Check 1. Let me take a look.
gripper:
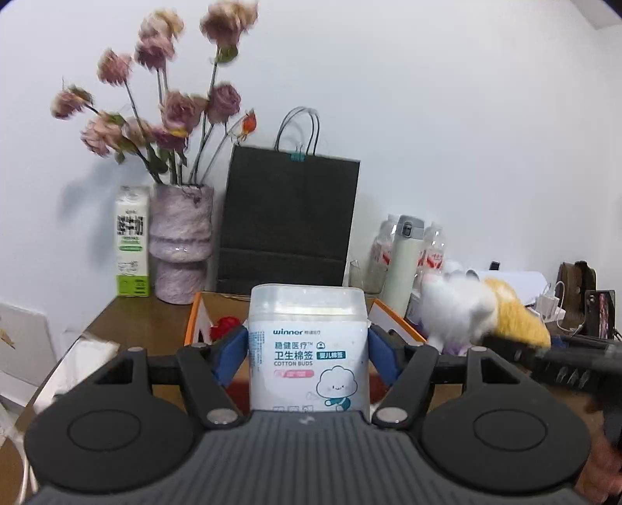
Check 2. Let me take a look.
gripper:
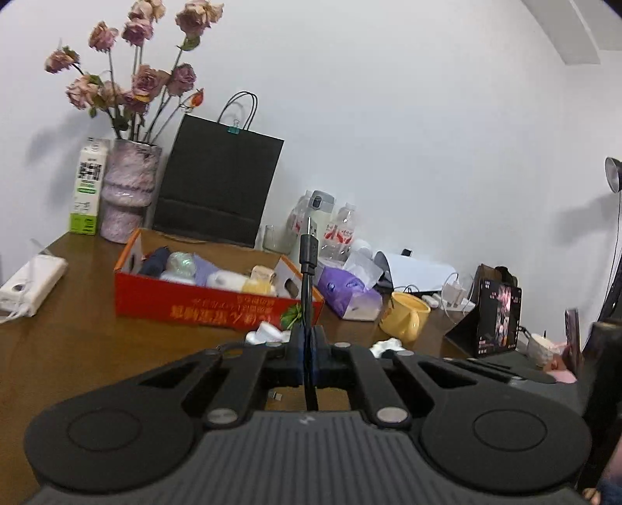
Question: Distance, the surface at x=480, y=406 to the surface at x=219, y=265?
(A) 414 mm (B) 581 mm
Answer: (B)

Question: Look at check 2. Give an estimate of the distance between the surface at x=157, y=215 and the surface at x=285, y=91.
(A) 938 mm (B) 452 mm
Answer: (B)

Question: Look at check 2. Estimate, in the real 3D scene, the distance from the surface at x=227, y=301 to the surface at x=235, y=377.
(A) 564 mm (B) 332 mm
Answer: (B)

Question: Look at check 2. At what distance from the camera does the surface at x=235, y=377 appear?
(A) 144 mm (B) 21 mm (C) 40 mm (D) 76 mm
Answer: (D)

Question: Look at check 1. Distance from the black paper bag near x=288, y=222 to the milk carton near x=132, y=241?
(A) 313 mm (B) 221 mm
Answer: (A)

